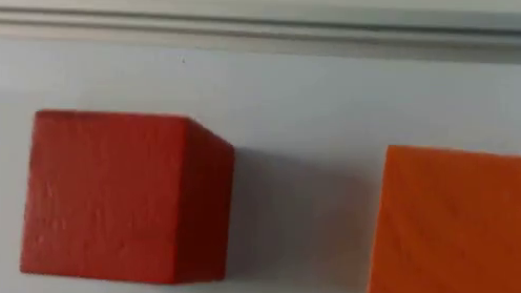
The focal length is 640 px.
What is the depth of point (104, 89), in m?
0.254
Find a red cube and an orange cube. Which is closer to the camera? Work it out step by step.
Red cube: at (123, 195), depth ~ 19.5 cm
Orange cube: at (466, 245), depth ~ 17.3 cm
Depths: 17.3 < 19.5
Answer: orange cube
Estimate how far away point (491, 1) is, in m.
0.231
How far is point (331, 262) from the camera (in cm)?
23.4
